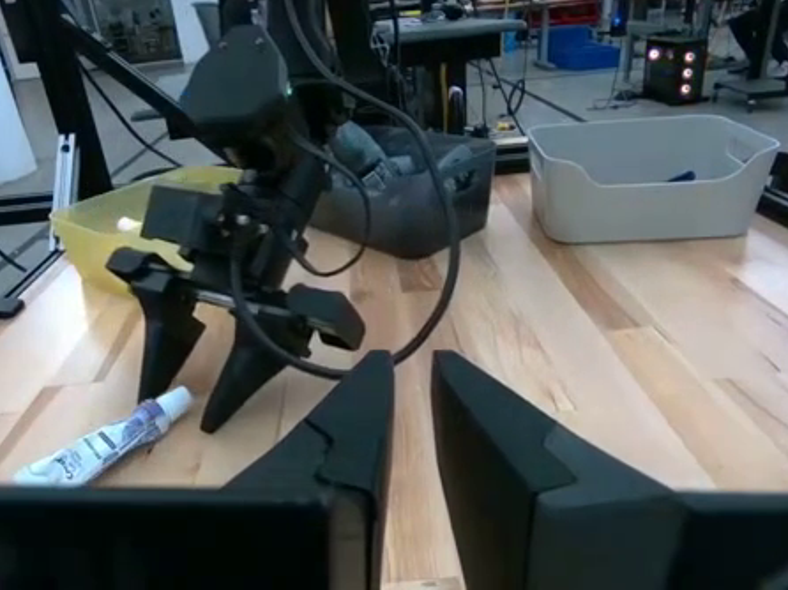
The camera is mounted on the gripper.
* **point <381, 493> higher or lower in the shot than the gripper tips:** lower
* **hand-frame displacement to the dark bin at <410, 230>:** right 3.7 cm, then down 8.8 cm, then forward 40.5 cm
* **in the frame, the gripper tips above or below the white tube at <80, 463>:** above
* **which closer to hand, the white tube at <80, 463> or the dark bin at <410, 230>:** the white tube
